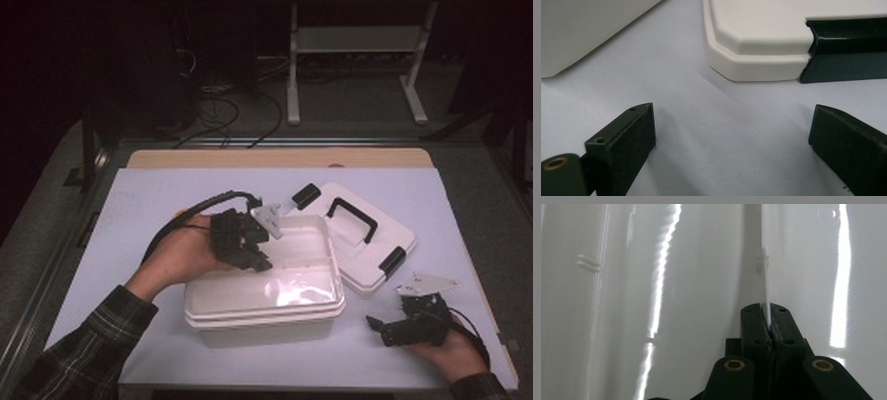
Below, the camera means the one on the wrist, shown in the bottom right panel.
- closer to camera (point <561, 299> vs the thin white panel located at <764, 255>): point <561, 299>
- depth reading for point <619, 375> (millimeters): 192
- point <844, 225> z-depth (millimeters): 187
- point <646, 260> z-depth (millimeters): 204
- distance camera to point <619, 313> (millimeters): 199
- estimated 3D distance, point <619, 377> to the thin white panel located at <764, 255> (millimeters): 141
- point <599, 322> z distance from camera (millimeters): 196
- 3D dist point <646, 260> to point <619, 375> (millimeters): 89
